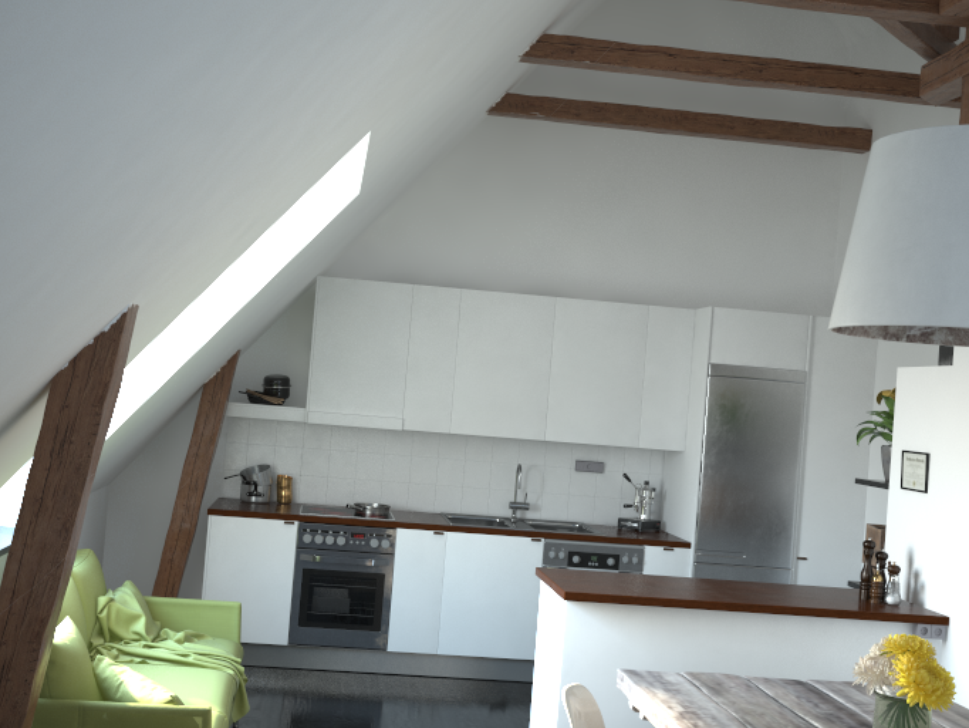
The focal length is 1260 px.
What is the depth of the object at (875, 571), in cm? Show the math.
Edges: (871, 538), (865, 600)
Real size: about 28.4 cm
Size in pixels = sqrt((871 - 865)^2 + (600 - 538)^2) = 62 px
Distance from the camera = focal length * real size / size in pixels = 1260 * 28.4 / 62 = 577.2 cm
